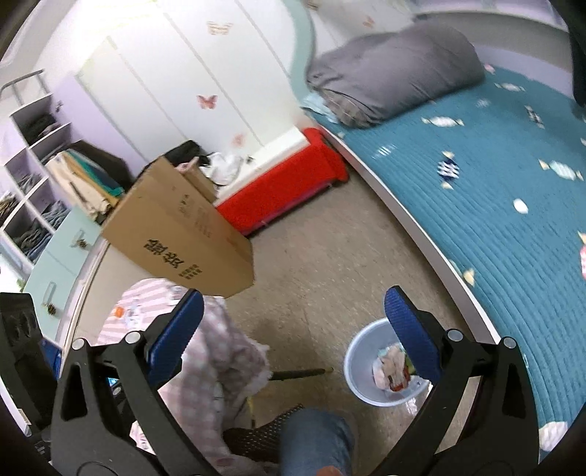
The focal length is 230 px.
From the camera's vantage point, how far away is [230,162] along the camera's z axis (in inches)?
53.01

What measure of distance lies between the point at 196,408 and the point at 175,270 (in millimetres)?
1053

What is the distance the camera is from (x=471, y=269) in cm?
34.4

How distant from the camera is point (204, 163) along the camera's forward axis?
1.301m

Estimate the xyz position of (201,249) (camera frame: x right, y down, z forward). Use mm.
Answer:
(-459, 115, 1045)

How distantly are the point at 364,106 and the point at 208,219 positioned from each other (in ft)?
3.064

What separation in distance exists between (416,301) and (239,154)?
4.492ft

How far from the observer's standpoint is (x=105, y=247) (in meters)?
0.870

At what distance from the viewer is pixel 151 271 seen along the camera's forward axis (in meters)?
1.060

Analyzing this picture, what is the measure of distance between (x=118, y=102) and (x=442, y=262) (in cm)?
187.4

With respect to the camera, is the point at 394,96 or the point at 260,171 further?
the point at 260,171

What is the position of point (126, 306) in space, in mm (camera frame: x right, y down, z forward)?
(-403, 194, 407)

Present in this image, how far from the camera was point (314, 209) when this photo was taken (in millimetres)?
1384

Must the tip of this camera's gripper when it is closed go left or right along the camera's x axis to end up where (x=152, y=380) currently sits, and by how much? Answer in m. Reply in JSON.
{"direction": "left", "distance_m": 0.050}

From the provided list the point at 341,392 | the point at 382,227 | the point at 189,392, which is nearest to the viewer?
the point at 189,392

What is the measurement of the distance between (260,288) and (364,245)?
1.985ft

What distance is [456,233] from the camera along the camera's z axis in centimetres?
40.6

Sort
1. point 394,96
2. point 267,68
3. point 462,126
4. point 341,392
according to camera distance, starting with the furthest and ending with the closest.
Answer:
point 267,68
point 394,96
point 341,392
point 462,126

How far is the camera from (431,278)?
2.481 feet

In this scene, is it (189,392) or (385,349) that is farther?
(385,349)

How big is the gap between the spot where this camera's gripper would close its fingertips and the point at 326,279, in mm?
939

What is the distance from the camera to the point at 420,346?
2.75 inches

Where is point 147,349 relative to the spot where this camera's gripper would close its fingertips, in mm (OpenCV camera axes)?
(-53, 8, -70)

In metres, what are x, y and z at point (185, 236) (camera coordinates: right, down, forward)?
(-0.515, 0.050, 0.980)

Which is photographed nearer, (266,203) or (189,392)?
(189,392)

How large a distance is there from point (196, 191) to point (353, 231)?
87.3cm

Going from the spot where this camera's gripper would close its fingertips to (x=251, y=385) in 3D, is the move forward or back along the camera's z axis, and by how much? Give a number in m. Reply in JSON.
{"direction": "forward", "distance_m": 0.248}
